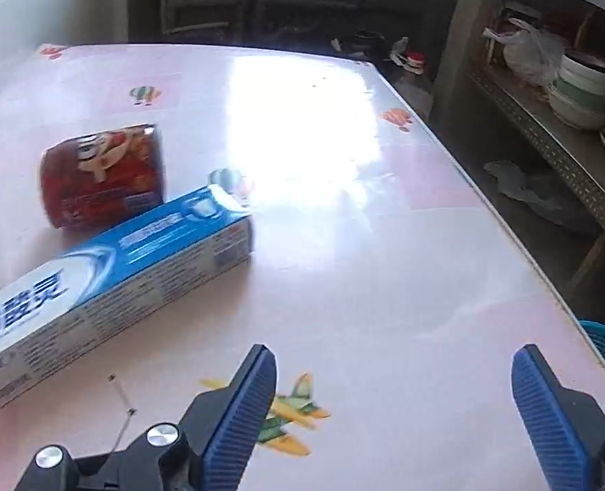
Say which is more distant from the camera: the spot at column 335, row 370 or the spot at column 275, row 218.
the spot at column 275, row 218
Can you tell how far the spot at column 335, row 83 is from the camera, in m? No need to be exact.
0.49 m
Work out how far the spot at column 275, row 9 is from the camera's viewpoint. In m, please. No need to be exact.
1.32 m
